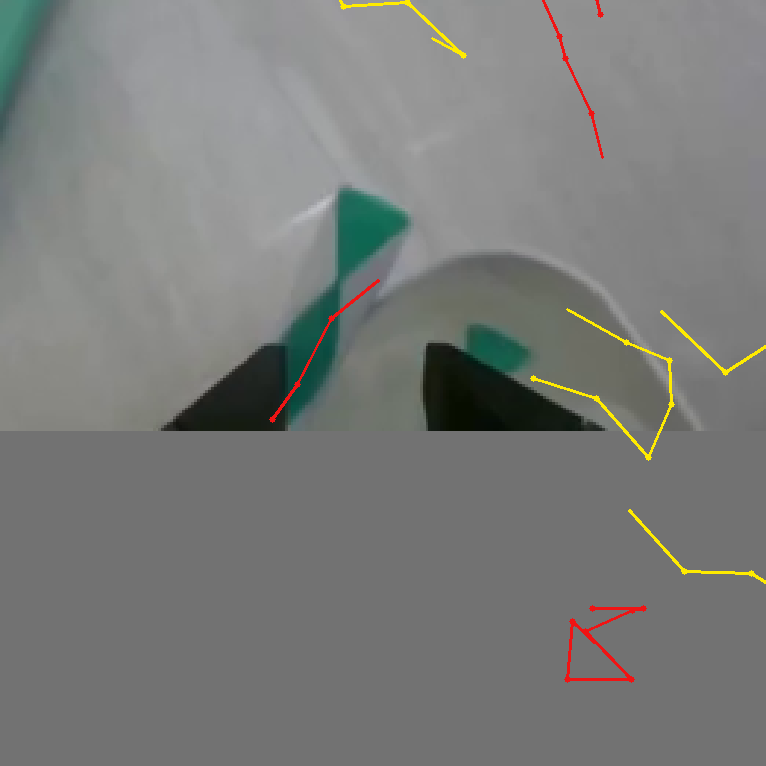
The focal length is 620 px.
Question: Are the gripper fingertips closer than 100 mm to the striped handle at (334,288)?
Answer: Yes.

